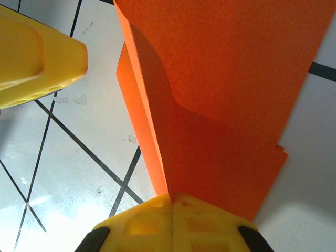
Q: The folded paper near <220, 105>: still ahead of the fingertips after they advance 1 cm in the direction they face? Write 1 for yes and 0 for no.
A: 1
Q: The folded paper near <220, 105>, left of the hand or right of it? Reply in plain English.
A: The side of the gripper that the folded paper near <220, 105> is on is the right.
